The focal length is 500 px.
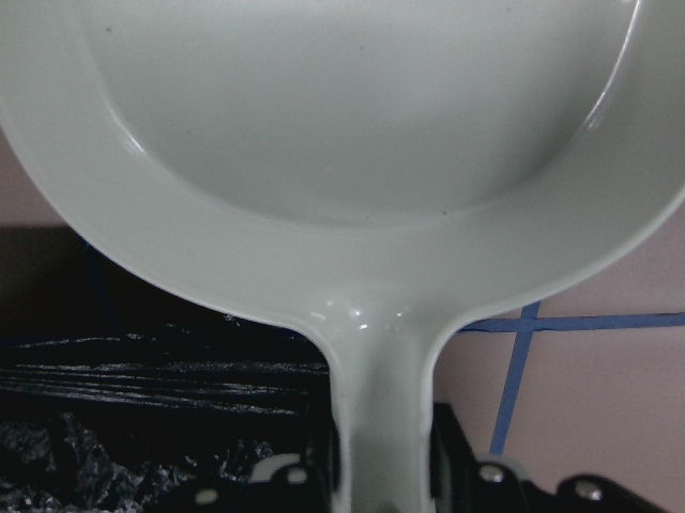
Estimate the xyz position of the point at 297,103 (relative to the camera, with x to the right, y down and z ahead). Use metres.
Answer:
(-0.018, -0.057, 0.186)

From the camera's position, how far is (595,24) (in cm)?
17.5

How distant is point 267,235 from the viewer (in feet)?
0.598

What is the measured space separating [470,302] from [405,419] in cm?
3.9

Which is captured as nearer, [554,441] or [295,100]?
[295,100]

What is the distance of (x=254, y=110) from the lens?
0.608 feet

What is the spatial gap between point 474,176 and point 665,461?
31.1cm

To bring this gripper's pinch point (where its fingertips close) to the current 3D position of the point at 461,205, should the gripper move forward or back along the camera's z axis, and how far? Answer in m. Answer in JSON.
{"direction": "forward", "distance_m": 0.032}

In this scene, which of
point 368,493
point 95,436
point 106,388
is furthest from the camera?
point 106,388

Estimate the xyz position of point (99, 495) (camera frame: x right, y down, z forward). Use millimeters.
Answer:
(-97, 94, 195)

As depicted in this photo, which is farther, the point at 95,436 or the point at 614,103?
the point at 95,436

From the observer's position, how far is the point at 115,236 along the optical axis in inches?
5.61

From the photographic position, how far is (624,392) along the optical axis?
32.5 cm

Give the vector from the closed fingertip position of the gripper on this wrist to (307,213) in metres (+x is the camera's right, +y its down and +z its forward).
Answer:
(-0.026, -0.074, 0.033)

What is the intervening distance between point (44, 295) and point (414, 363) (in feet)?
0.713

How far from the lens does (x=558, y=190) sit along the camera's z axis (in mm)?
179

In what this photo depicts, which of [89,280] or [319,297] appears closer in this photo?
[319,297]

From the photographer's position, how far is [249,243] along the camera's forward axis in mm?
175

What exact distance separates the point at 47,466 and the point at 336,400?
14.0cm

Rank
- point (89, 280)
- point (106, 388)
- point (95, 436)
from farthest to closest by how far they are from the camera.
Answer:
point (89, 280) > point (106, 388) > point (95, 436)

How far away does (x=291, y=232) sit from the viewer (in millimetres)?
188

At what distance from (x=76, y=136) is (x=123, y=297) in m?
0.135

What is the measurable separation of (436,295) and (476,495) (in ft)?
0.214

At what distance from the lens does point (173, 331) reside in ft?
0.884

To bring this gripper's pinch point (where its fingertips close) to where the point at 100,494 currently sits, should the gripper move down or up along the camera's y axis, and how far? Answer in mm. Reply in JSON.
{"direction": "down", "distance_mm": 36}

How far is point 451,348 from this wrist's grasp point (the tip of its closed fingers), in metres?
0.148

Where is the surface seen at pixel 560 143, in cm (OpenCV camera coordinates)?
(8.0, -4.2, 18.6)
